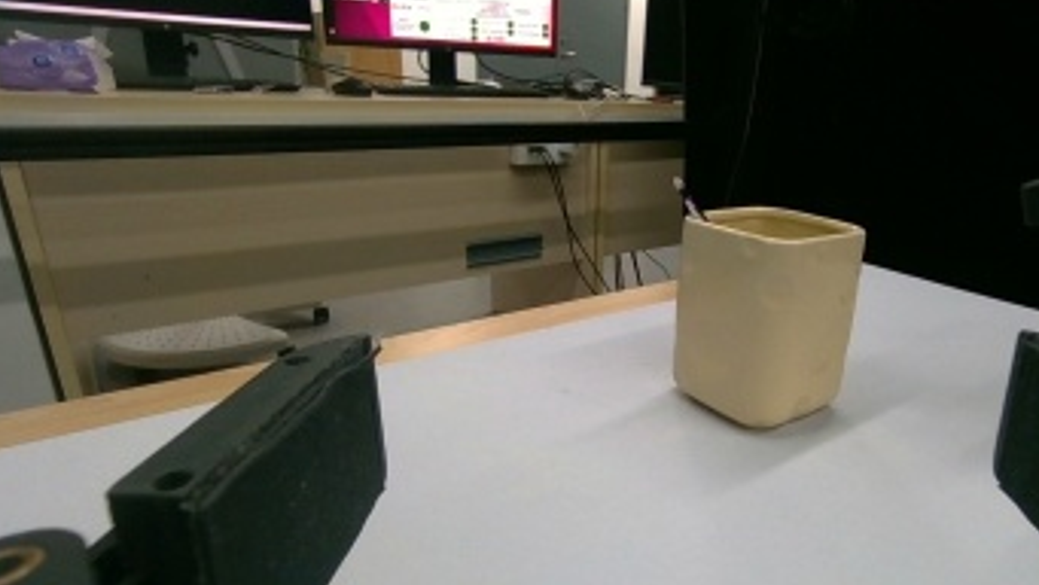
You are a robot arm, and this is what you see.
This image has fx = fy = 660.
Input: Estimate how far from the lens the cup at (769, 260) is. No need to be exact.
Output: 33 centimeters.
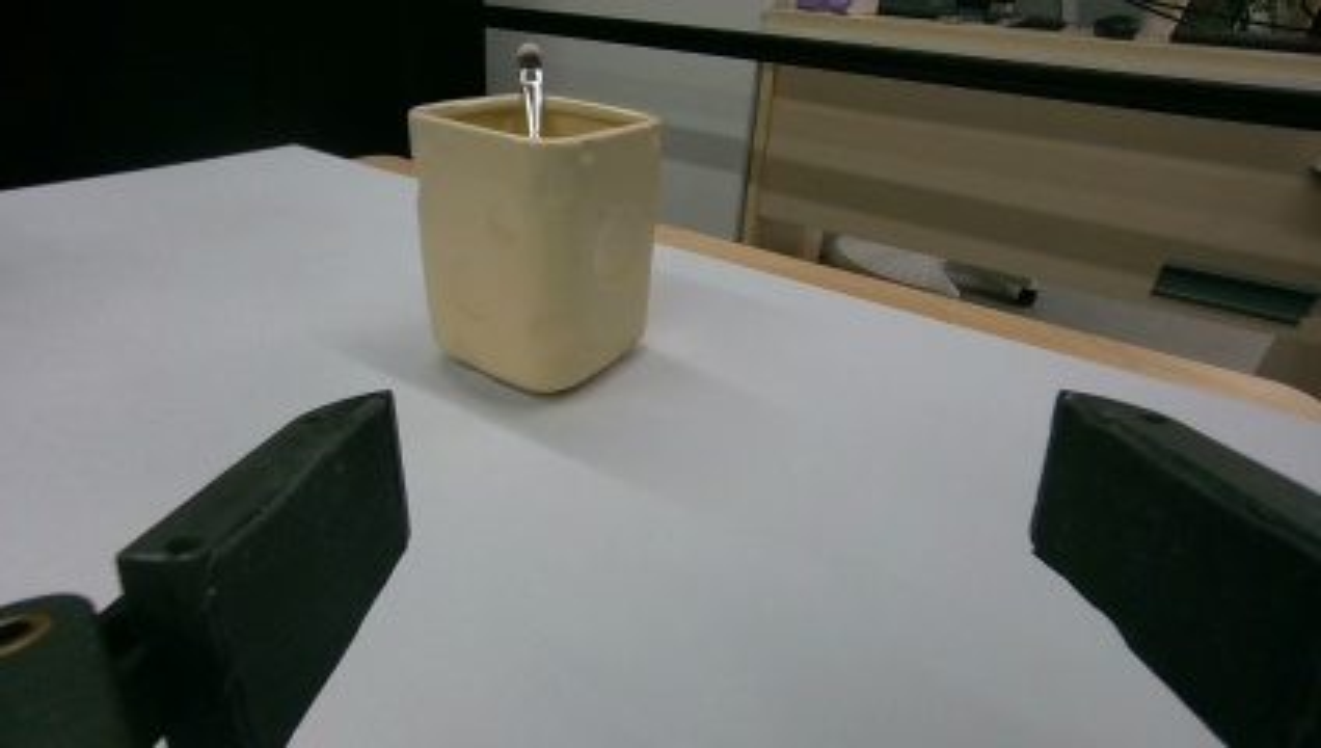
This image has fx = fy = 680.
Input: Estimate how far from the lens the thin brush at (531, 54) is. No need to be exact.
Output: 31 centimeters.
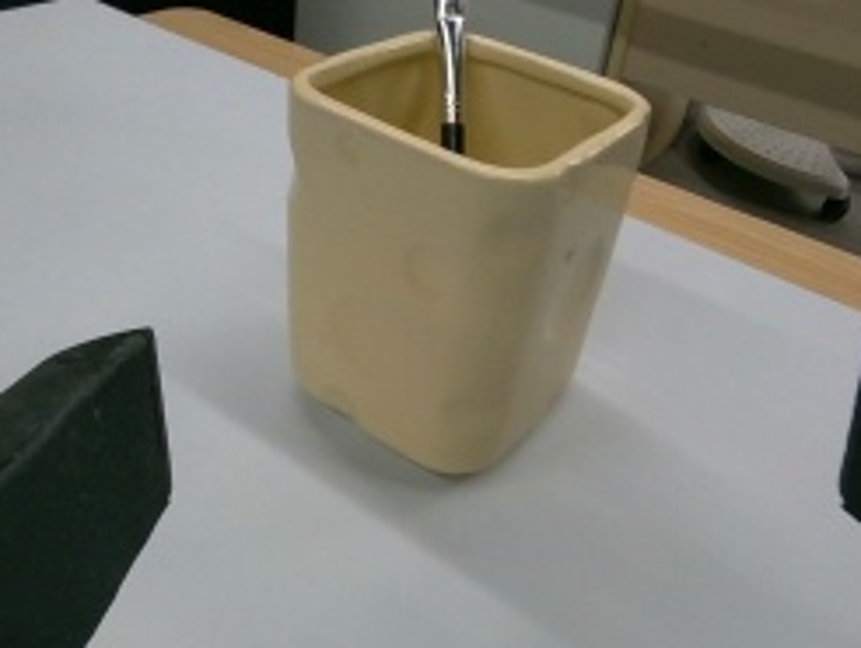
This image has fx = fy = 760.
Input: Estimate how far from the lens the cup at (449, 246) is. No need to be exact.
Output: 18 centimeters.
